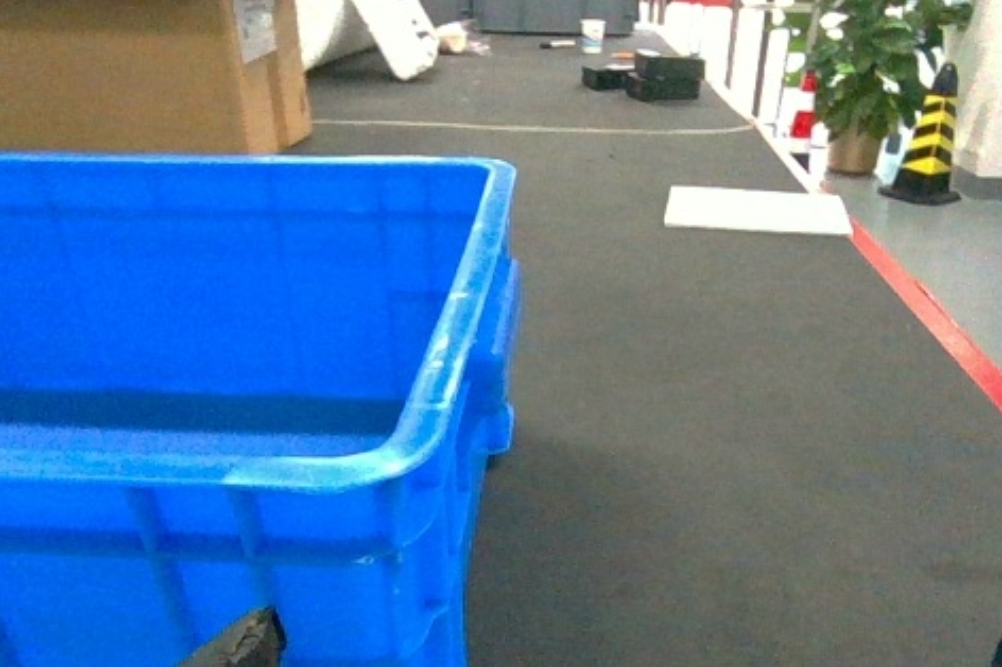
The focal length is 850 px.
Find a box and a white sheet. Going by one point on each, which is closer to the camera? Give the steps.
Box: at (117, 559), depth ≈ 23.9 cm
White sheet: at (756, 209), depth ≈ 103.6 cm
Depths: 23.9 < 103.6
Answer: box
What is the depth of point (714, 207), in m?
1.045
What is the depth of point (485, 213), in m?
0.410
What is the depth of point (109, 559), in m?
0.239
